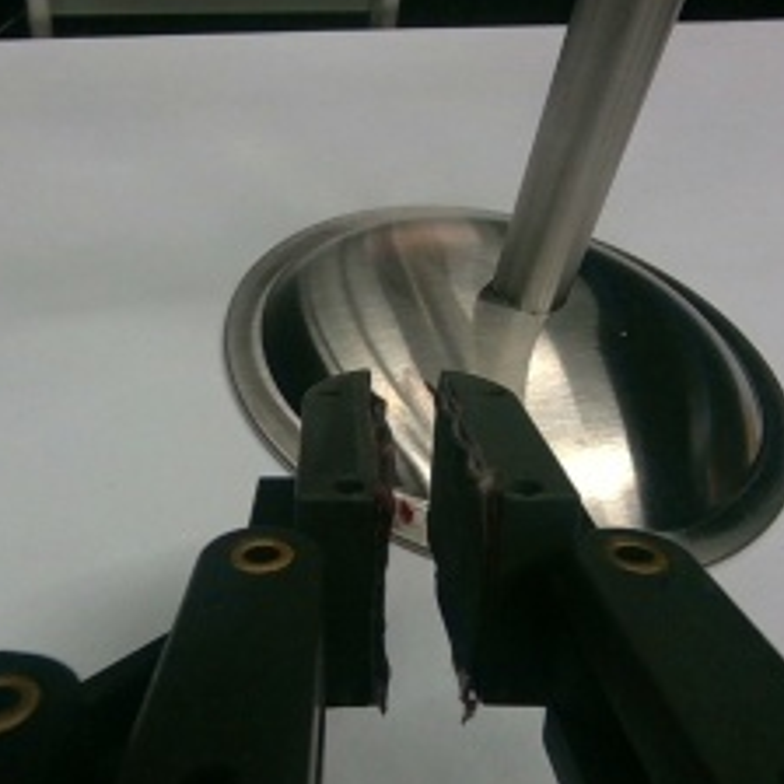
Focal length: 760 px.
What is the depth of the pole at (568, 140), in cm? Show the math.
Real size ≈ 1.7 cm
Endpoints: (540, 129), (618, 160)
Size in pixels = √((618 - 540)² + (160 - 129)²) = 84 px
Distance = focal length · real size / size in pixels = 760 · 1.7 / 84 = 15.4 cm
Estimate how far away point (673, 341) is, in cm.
19.4
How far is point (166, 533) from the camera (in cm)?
14.6
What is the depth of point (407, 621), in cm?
13.4
